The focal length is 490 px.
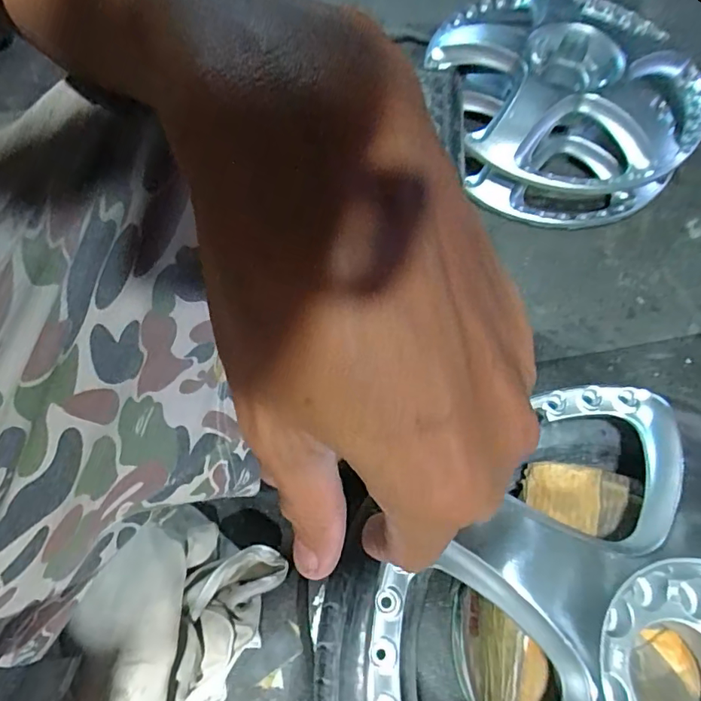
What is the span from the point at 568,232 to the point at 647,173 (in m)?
0.13

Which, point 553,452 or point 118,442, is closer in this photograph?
point 118,442

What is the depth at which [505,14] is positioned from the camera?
2.659 feet

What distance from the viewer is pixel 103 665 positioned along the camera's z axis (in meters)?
0.44

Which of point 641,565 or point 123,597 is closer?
point 641,565

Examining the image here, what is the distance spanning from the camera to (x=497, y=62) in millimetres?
777

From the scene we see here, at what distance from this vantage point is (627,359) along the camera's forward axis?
0.69 m

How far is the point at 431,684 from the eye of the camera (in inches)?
21.42

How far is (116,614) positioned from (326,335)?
48.4 centimetres

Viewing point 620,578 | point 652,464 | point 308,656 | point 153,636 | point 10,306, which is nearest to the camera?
point 10,306

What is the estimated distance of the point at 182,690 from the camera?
1.597 feet

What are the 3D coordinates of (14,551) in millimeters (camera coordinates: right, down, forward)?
(-142, 85, 210)

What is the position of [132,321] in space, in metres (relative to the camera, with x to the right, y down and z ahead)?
(-0.096, -0.013, 0.216)

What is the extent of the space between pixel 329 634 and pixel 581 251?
0.64 metres

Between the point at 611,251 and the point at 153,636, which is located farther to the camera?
the point at 611,251

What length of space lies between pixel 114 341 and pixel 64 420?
0.04 m

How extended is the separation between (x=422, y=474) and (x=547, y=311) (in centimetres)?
67.7

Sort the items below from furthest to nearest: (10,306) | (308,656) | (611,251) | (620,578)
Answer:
1. (611,251)
2. (308,656)
3. (620,578)
4. (10,306)

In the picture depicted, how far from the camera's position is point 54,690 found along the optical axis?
0.22 m

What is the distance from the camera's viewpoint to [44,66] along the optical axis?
3.036 feet

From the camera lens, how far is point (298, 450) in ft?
0.41

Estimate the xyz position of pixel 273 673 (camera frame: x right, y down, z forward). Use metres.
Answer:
(-0.084, 0.354, 0.544)

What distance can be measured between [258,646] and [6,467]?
0.46 m
